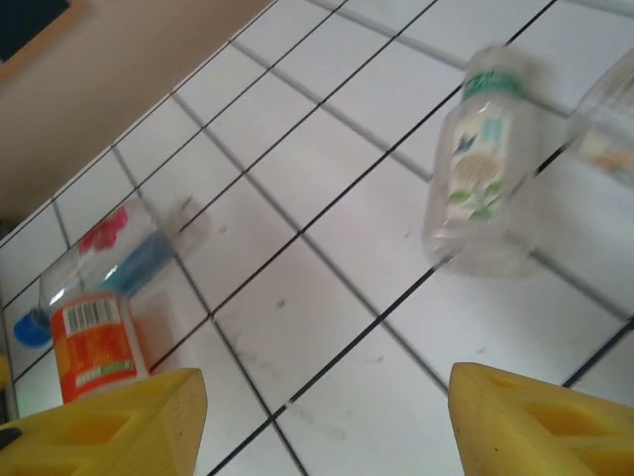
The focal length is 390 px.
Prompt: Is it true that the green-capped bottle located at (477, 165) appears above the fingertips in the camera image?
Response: Yes.

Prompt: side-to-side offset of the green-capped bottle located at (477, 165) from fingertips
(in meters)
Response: Probably 0.090m to the right.

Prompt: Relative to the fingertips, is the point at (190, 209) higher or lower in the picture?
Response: The point at (190, 209) is higher in the picture.

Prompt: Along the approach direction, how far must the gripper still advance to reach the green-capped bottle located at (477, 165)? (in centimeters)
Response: About 15.2cm.

